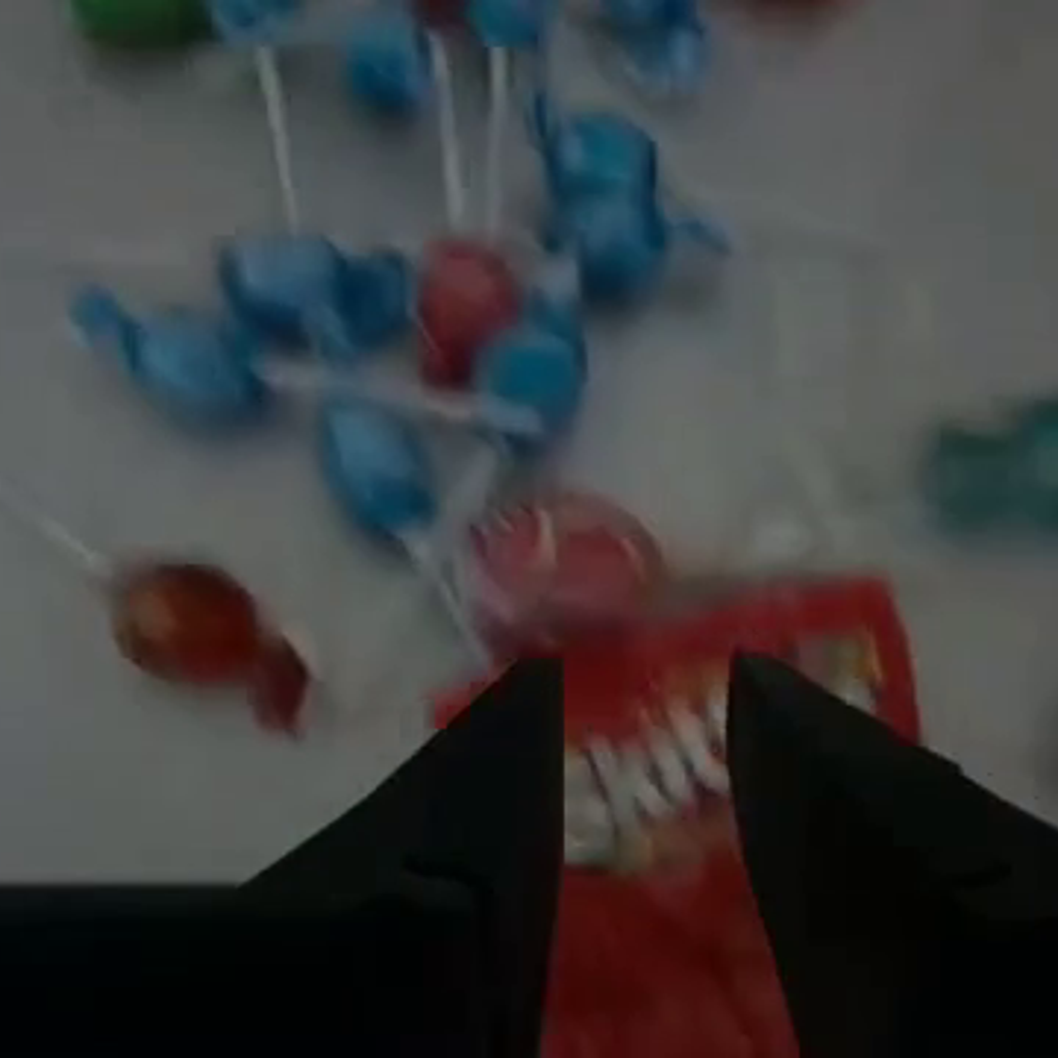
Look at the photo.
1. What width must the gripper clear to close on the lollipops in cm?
2.0 centimeters
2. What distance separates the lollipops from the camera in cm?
18.2 centimeters
